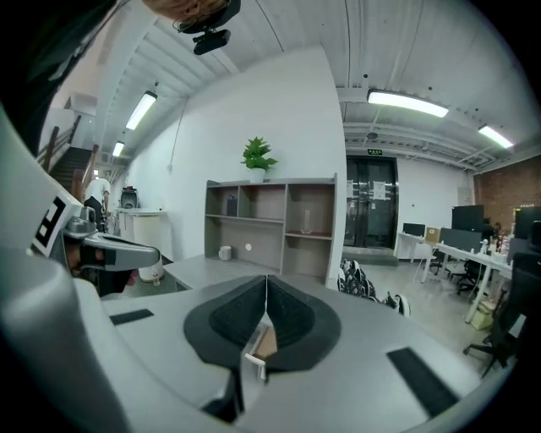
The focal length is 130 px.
The surface at (354, 156) appears at a camera distance of 2.87m.
The surface at (202, 191) lies at a distance from the surface at (210, 215) of about 0.37m.
For the surface at (377, 196) versus the surface at (357, 120), closer to the camera is the surface at (357, 120).
In the comparison between the surface at (210, 215) and the surface at (202, 191), the closer to the camera is the surface at (210, 215).
Between the surface at (360, 254) and the surface at (287, 237), the object deeper in the scene is the surface at (360, 254).
